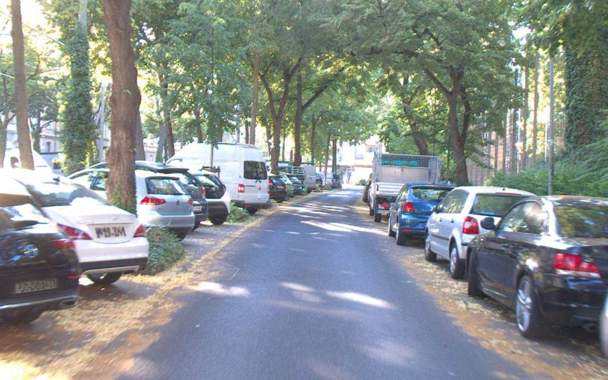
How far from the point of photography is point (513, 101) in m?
30.2

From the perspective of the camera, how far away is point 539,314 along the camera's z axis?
754 cm

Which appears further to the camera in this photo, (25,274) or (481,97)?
(481,97)

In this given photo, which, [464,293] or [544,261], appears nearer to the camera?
[544,261]

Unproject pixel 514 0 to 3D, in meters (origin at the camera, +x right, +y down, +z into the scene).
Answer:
(3.79, -3.25, 13.58)

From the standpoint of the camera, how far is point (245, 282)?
11.2 metres

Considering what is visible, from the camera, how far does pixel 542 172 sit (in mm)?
20443

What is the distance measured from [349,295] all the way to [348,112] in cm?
5776

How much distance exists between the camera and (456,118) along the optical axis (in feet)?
115

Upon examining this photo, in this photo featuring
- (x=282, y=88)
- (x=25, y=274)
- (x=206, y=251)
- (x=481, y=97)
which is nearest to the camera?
(x=25, y=274)

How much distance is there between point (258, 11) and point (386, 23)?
6.58 meters

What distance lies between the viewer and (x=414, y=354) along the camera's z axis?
677cm

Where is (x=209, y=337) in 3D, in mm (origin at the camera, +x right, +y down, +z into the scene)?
(-912, 1364, 7376)

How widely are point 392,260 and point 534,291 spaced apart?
21.9 ft

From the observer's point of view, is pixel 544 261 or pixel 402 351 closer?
pixel 402 351

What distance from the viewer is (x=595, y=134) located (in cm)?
2125

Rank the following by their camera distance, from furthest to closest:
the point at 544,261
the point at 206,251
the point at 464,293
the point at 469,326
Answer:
the point at 206,251
the point at 464,293
the point at 469,326
the point at 544,261

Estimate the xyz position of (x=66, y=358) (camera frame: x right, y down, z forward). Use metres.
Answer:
(-2.04, 1.38, 6.55)

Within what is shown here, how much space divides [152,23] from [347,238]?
775 inches

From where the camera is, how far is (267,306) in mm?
9179

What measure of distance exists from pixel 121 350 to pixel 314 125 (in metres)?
60.8

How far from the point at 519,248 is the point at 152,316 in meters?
4.12

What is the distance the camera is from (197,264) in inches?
531
